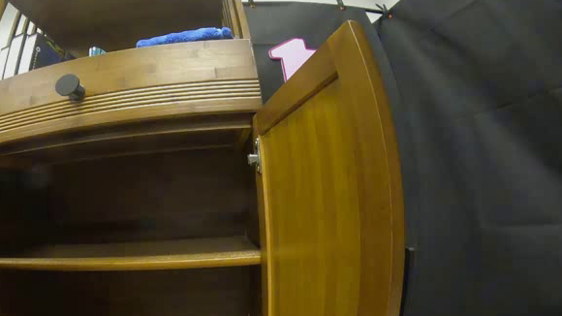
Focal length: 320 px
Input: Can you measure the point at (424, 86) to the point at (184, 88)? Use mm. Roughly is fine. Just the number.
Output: 1012
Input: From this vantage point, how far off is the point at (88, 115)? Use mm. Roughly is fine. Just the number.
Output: 427
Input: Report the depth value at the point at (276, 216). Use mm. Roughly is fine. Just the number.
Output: 415
